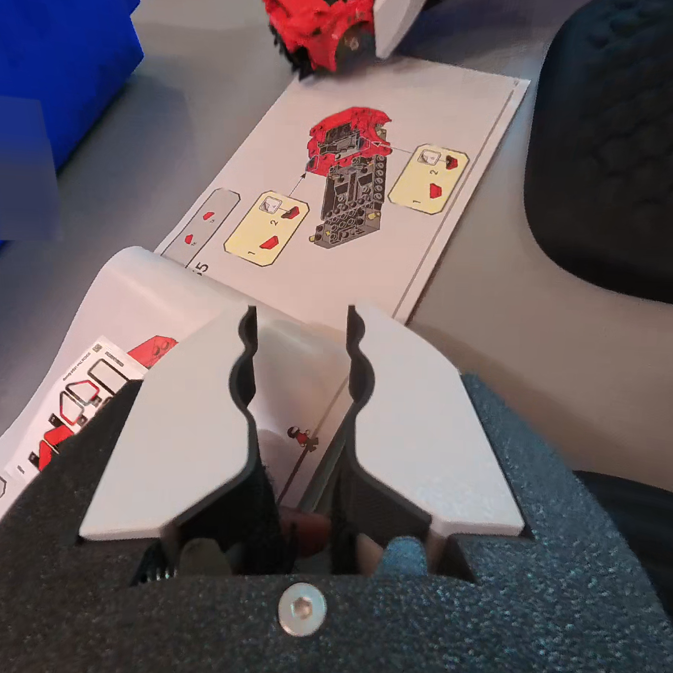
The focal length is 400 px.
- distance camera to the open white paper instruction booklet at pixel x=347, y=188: 8.0 inches
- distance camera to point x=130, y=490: 2.6 inches
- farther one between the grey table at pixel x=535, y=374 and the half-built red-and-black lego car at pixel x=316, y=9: the half-built red-and-black lego car
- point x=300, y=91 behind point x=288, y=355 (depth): 3.3 inches
